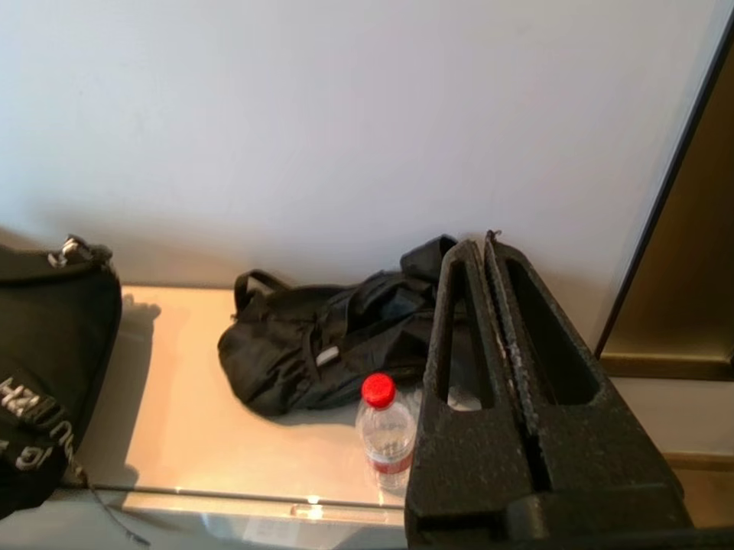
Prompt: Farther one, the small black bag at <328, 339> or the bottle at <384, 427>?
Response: the small black bag

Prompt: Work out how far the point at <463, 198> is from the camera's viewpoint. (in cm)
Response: approximately 70.1 cm

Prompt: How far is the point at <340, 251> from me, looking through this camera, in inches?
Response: approximately 32.2 in

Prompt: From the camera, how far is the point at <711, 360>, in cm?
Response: approximately 95.4 cm

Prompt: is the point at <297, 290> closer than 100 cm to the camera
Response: yes

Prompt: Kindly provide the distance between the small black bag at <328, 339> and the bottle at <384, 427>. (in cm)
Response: approximately 21.2 cm

